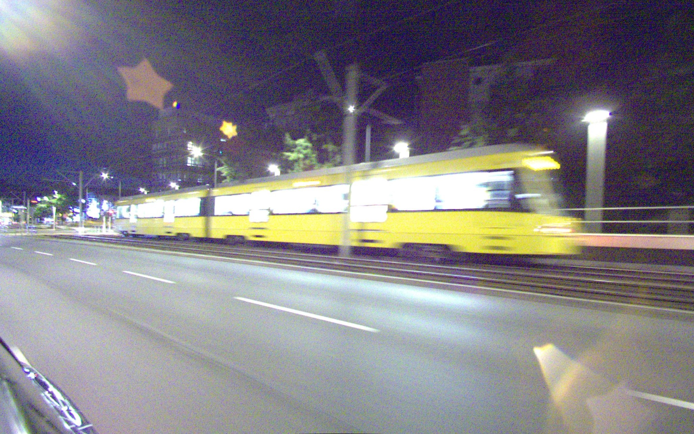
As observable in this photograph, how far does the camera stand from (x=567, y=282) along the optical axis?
27.0ft

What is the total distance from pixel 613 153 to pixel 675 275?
21.7m

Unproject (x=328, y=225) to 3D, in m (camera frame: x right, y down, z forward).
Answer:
(-0.58, 0.39, 15.43)

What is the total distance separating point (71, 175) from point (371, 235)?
41.3 meters

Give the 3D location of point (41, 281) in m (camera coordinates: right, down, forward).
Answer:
(-7.92, 1.67, 9.52)

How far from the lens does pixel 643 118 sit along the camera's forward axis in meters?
26.7

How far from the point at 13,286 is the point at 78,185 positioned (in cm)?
3926

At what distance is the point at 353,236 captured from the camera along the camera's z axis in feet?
47.5

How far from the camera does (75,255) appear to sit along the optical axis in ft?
54.7

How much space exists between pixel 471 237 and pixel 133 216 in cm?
2980

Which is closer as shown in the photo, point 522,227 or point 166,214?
point 522,227

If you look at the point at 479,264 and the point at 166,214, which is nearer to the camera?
the point at 479,264

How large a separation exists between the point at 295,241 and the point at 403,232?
5896 mm

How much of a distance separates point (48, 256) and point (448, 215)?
701 inches

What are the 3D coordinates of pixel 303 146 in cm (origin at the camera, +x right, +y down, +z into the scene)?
(-383, -679, 3629)

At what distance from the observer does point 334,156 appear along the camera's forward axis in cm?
3882

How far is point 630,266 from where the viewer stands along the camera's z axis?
1137 cm

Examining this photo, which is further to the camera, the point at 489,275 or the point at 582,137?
the point at 582,137

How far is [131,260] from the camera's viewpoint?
1430 cm

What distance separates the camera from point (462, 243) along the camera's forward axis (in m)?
11.5

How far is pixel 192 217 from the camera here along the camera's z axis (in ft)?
80.0

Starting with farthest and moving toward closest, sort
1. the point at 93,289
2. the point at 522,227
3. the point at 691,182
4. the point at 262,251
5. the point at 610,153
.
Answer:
1. the point at 610,153
2. the point at 691,182
3. the point at 262,251
4. the point at 522,227
5. the point at 93,289

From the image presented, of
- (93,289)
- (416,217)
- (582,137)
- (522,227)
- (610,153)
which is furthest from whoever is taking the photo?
(582,137)
